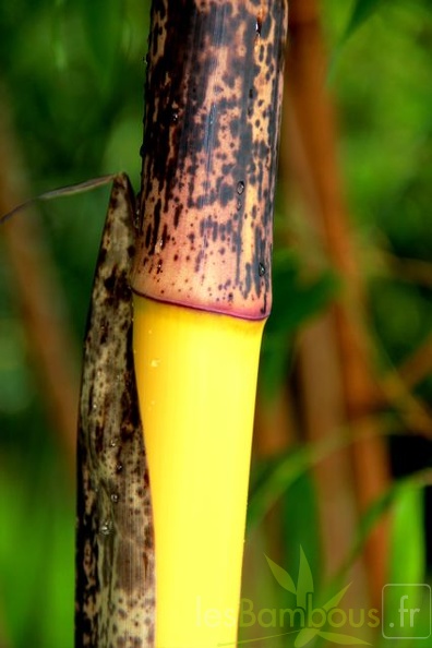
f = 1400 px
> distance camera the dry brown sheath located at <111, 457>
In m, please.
0.47
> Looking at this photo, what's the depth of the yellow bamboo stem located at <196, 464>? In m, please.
0.47
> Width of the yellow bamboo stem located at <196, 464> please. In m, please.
0.03
